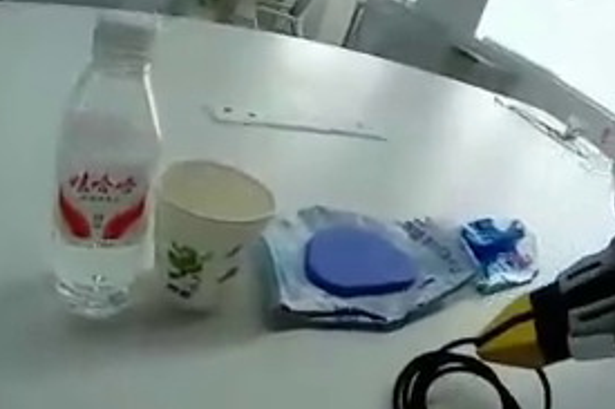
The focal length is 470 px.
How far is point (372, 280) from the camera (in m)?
0.370
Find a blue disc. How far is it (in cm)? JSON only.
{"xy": [354, 264], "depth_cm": 38.2}
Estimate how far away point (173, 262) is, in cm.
28.0
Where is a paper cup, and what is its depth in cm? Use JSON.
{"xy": [195, 242], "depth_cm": 26.7}
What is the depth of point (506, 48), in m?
2.666
